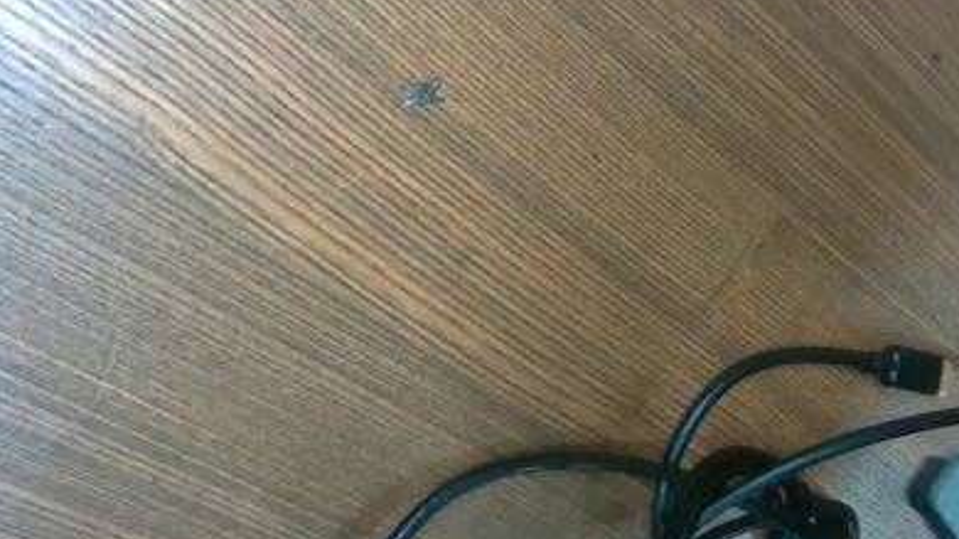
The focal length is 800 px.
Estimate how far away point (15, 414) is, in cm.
20.5
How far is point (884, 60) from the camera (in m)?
0.262
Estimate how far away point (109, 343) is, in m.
0.209
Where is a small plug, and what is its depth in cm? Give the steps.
Pixel: (908, 370)
Endpoints: (876, 362), (946, 376)
Size in the image = √((946 − 876)² + (376 − 362)²) = 71 px
True size ≈ 2.7 cm
Depth = focal length × true size ÷ size in the image = 800 × 2.7 ÷ 71 = 30.4 cm
